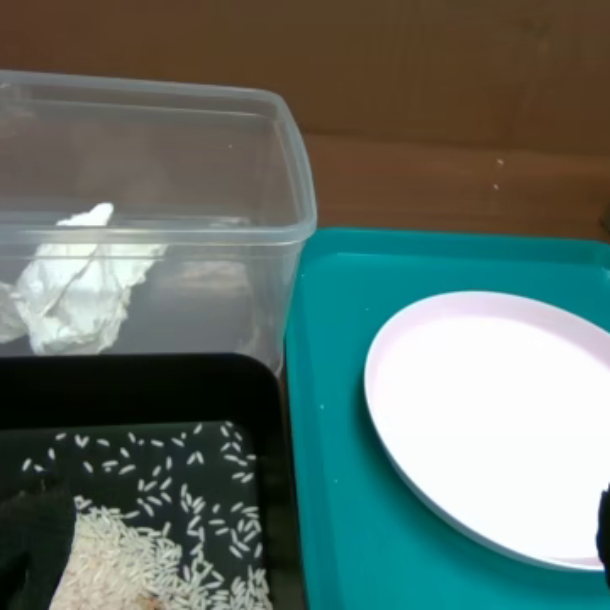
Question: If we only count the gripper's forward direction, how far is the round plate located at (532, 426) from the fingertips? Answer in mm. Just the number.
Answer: 181

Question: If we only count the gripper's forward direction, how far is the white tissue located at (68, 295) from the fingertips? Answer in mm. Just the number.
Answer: 159

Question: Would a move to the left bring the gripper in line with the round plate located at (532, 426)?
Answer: no

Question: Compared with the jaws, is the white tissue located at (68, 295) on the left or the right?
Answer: left

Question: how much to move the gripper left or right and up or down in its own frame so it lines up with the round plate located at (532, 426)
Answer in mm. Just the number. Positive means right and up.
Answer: (111, -127)

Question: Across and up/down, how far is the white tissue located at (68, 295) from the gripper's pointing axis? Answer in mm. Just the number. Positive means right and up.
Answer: (-125, -35)

